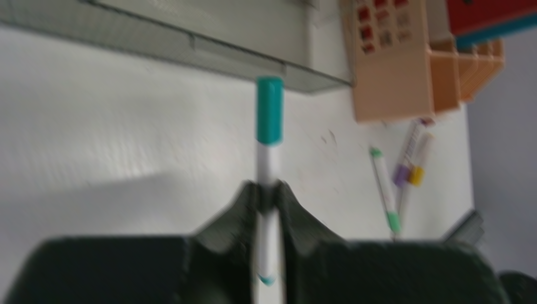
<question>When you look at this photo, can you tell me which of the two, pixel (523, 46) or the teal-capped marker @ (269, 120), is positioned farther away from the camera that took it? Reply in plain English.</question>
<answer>Looks like pixel (523, 46).</answer>
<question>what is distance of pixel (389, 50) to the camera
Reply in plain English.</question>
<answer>I'd say 29.0 cm.</answer>
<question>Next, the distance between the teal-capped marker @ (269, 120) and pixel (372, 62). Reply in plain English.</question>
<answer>23.7 cm</answer>
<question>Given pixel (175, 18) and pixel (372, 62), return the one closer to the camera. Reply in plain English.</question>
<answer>Going with pixel (175, 18).</answer>
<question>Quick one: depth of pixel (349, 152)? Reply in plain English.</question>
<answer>Around 33.2 cm.</answer>
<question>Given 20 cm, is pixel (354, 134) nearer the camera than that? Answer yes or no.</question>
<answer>No</answer>
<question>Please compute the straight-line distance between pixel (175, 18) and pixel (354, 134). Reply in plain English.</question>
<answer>23.4 cm or so.</answer>
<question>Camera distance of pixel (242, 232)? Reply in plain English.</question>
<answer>It's 8.1 cm away.</answer>
